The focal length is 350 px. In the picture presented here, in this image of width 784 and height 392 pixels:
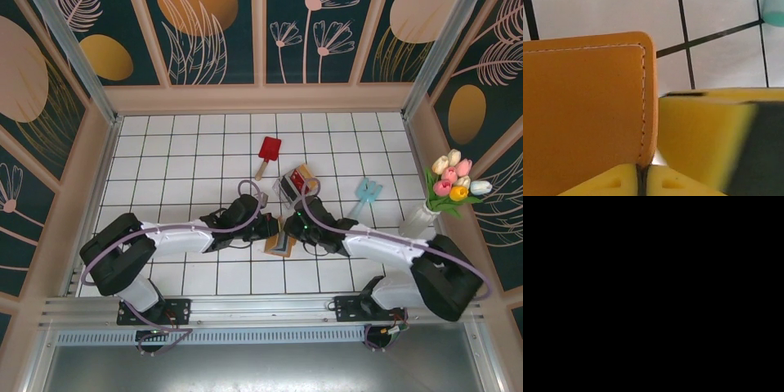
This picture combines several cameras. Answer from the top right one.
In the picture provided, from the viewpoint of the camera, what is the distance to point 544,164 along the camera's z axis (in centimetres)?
9.9

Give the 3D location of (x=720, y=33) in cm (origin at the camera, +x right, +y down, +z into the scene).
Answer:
(4.7, -4.5, 24.1)

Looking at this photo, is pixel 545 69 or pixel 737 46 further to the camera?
pixel 737 46

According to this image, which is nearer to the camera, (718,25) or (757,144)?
(757,144)

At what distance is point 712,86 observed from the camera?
23.7cm

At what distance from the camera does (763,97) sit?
0.106 meters

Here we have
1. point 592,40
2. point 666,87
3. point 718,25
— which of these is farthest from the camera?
point 718,25

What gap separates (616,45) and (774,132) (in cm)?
4.7

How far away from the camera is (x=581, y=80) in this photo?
0.304 feet

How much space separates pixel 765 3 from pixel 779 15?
18 mm

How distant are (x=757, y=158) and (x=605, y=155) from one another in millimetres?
39

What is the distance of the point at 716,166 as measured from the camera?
0.096m

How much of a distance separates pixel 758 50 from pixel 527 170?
227 mm

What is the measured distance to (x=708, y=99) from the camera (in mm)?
111

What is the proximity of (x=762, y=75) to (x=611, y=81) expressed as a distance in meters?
0.221

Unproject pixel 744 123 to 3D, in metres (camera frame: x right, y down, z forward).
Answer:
(0.024, 0.007, 0.093)

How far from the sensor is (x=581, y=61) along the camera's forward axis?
0.092 meters

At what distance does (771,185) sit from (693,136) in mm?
24

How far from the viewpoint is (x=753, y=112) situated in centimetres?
9.3

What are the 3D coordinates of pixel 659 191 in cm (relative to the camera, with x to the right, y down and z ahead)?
(0.1, 2.0, 7.9)

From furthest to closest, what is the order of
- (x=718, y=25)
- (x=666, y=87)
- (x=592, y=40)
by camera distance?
(x=718, y=25)
(x=666, y=87)
(x=592, y=40)

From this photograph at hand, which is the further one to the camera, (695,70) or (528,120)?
(695,70)

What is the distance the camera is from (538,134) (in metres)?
0.098
